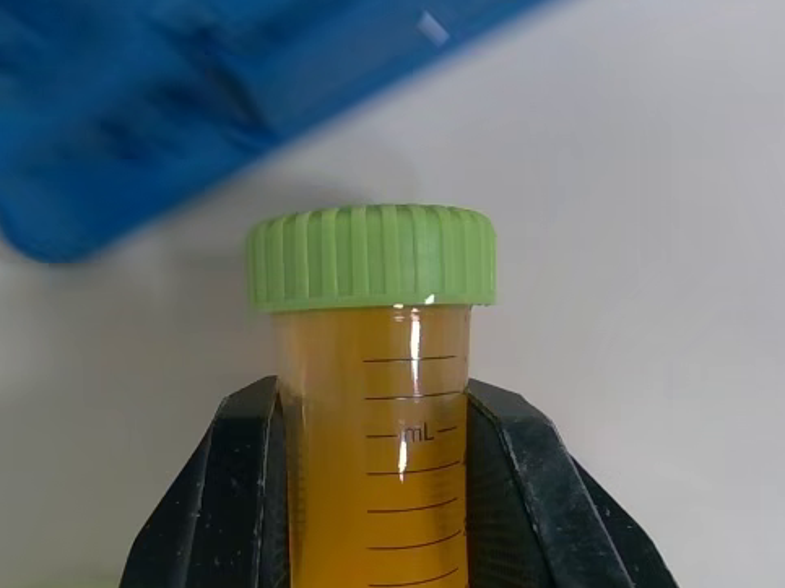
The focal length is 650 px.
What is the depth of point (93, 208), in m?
0.126
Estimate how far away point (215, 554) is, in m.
0.062
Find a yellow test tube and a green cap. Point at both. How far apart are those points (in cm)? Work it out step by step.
Yellow test tube: at (371, 288), depth ≈ 7.8 cm
Green cap: at (353, 255), depth ≈ 7.8 cm
Offset in the image plane ≈ 0.4 cm
Depth offset = 7.8 − 7.8 = 0.0 cm
Distance = √(offset in the image plane² + depth offset²) = √(0.4² + 0.0²) = 0.4 cm
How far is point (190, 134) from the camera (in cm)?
11.8
